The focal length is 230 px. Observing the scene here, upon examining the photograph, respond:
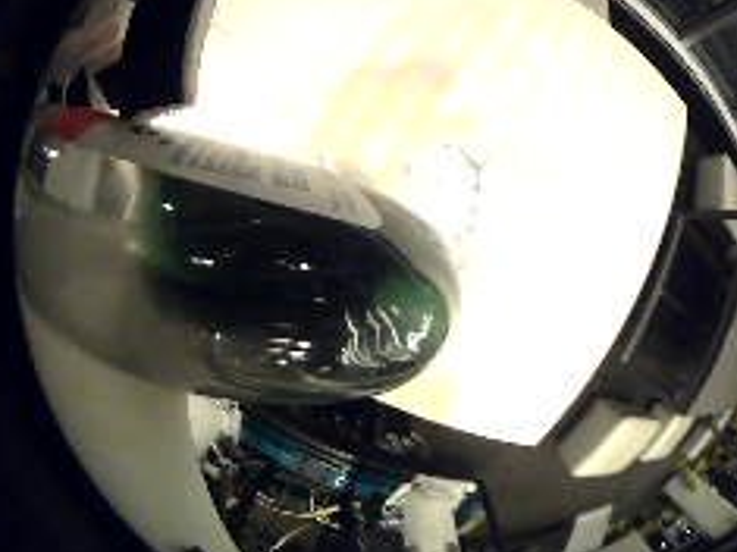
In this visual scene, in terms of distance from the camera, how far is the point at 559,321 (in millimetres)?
318

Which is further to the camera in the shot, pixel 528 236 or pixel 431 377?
pixel 431 377

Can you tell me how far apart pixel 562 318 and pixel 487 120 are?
0.361m

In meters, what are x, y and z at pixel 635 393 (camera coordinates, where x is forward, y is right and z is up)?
(0.860, 1.647, -0.961)

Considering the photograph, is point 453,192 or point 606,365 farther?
point 606,365

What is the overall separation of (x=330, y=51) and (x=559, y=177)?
0.455 meters

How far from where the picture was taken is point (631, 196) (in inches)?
9.28

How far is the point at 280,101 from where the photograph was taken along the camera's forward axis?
34.0 cm

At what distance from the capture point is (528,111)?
257 millimetres

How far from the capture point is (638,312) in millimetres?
757

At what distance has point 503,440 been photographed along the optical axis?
1.277 ft

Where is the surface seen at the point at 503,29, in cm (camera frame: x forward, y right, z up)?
(22.7, 20.8, 44.2)

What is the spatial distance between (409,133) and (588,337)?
1.580 ft

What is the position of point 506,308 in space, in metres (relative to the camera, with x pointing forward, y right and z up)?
(0.335, 0.213, -0.061)

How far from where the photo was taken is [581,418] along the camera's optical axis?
967 millimetres

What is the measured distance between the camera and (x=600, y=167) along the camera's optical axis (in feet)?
0.799

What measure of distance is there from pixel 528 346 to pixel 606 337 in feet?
0.590

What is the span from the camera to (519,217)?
296 mm

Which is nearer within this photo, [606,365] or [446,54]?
[446,54]

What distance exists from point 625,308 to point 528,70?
1.647 feet

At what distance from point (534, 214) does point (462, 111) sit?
0.660ft
